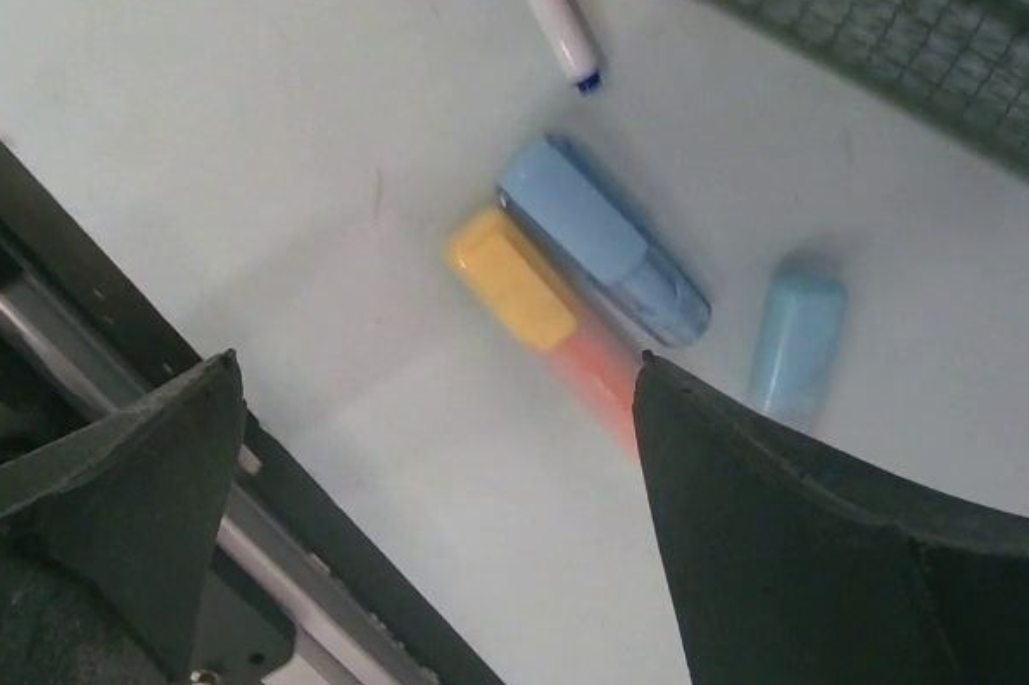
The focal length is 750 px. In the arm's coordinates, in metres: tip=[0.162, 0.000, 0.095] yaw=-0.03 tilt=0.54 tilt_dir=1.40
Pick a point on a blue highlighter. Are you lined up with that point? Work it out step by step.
Blue highlighter: at (563, 201)
Spot straight below the gripper: (412, 237)
Offset right in the picture ~ 0.044 m
Offset up in the picture ~ 0.014 m
Picture right, in the arm's axes = (cos(yaw), sin(yaw)) = (cos(-0.03), sin(-0.03)) = (1.000, -0.030)
Picture up, in the arm's axes = (-sin(yaw), cos(yaw)) = (0.030, 1.000)
Move = offset right * picture right + offset up * picture up = 0.044 * (1.000, -0.030) + 0.014 * (0.030, 1.000) = (0.044, 0.013) m
Target = tip + move = (0.162, 0.000) + (0.044, 0.013) = (0.206, 0.013) m
Length of the move = sqrt(0.044**2 + 0.013**2) = 0.046 m
Lined up (within 0.02 m)? 0.046 >= 0.02, so no
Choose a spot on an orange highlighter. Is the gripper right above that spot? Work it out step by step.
Orange highlighter: at (496, 257)
Spot straight below the gripper: (412, 237)
Offset right in the picture ~ 0.024 m
Offset up in the picture ~ -0.002 m
Picture right, in the arm's axes = (cos(yaw), sin(yaw)) = (cos(-0.03), sin(-0.03)) = (1.000, -0.030)
Picture up, in the arm's axes = (-sin(yaw), cos(yaw)) = (0.030, 1.000)
Move = offset right * picture right + offset up * picture up = 0.024 * (1.000, -0.030) + (-0.002) * (0.030, 1.000) = (0.024, -0.003) m
Target = tip + move = (0.162, 0.000) + (0.024, -0.003) = (0.186, -0.003) m
Length of the move = sqrt(0.024**2 + (-0.003)**2) = 0.024 m
Lined up (within 0.02 m)? 0.024 >= 0.02, so no
